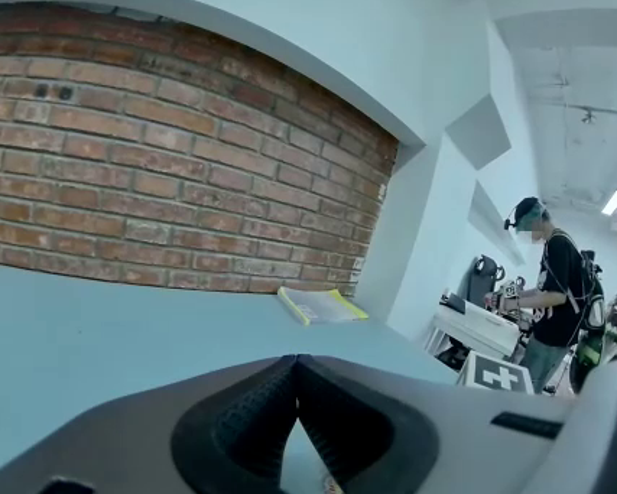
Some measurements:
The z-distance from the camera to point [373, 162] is 78.8 centimetres.
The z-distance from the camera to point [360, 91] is 53.5 centimetres.
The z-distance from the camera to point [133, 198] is 42.4 centimetres.
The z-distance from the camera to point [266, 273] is 67.7 centimetres.
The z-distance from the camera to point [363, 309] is 87.5 centimetres.
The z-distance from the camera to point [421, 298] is 87.4 centimetres.
